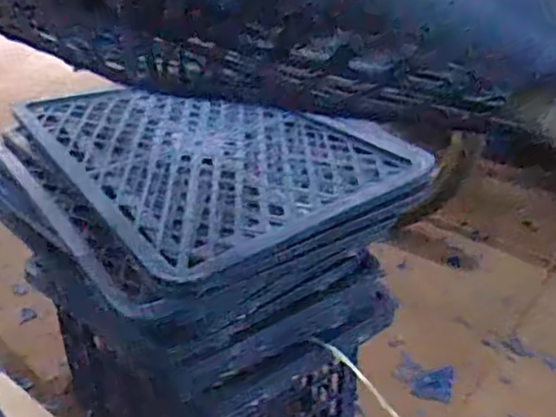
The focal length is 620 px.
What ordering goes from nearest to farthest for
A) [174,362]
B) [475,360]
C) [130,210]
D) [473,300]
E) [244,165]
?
[130,210] → [244,165] → [174,362] → [475,360] → [473,300]

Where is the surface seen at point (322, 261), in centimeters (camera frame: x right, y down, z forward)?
(5.9, 7.2, 83.7)

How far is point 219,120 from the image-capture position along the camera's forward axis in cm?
90.1

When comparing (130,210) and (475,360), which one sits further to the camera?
(475,360)

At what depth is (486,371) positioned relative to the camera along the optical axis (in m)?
1.236

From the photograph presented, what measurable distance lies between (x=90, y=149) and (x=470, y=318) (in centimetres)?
97.7

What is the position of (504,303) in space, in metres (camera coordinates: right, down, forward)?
(0.509, 0.217, 1.439)

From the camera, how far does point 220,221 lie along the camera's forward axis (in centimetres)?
67.7

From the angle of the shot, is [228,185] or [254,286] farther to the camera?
[254,286]

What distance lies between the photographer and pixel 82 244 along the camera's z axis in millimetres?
668

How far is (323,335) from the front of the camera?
2.796ft

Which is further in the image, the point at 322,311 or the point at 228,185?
the point at 322,311

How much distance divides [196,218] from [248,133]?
21.4 cm

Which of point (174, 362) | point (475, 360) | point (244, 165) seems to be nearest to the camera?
point (244, 165)

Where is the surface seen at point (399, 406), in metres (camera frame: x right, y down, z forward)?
(0.224, 0.366, 1.143)

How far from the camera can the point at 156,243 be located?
0.639 m

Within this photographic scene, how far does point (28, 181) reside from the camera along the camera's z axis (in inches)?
31.17

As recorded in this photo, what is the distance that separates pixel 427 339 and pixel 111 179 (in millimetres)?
783

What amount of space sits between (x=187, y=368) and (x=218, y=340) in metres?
0.070

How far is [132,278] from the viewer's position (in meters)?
0.641

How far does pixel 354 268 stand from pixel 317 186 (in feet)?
0.585

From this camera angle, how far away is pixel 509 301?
143.6 cm

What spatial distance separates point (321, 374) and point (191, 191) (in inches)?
17.74
